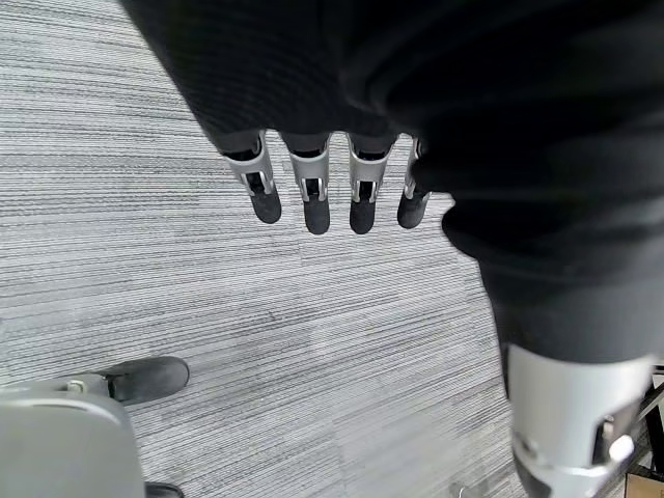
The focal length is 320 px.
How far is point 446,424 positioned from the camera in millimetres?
771

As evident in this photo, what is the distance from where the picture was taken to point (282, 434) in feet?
1.98

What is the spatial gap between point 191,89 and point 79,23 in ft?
2.23

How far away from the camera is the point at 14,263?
46.3cm

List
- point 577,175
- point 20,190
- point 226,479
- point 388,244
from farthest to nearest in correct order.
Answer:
point 388,244, point 226,479, point 20,190, point 577,175

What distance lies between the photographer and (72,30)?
50.4cm

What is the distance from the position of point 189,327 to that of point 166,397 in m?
0.12

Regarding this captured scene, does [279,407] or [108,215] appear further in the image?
[279,407]

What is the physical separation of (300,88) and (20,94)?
655 mm

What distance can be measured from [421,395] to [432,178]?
766 mm

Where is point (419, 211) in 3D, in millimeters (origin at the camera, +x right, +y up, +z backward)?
(44, 31, -176)

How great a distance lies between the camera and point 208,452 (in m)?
0.55

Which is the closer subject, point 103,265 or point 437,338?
point 103,265

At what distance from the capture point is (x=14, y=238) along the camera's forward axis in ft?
1.52

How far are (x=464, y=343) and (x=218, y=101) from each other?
84.6 cm

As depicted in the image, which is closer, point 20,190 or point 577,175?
point 577,175

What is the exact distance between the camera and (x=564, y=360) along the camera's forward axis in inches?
2.50

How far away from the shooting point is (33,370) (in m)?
0.47

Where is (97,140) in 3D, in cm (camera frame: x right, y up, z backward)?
(-38.0, 19.9, -51.0)

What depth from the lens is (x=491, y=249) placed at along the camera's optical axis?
0.197ft

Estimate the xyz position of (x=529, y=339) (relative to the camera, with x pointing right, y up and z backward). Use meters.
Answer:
(0.038, -0.015, -0.066)

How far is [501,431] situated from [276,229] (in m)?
0.78

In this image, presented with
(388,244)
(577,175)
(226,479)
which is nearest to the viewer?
(577,175)
